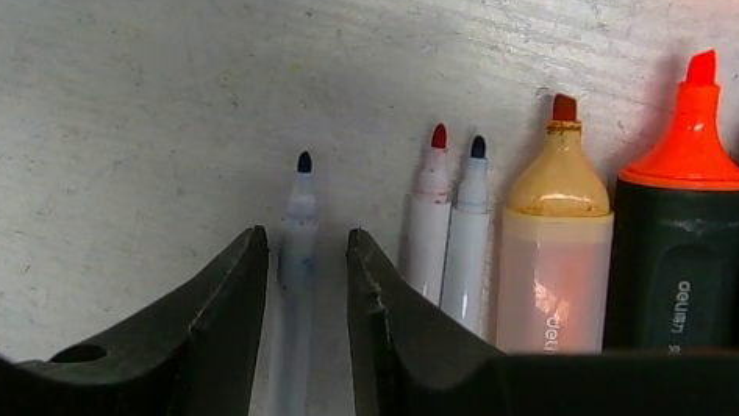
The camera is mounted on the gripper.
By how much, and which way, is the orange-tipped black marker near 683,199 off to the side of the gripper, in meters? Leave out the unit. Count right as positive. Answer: 0.079
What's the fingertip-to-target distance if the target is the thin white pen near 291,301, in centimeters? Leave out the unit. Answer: 1.4
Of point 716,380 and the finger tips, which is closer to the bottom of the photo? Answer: point 716,380
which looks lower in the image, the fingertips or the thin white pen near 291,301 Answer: the thin white pen near 291,301
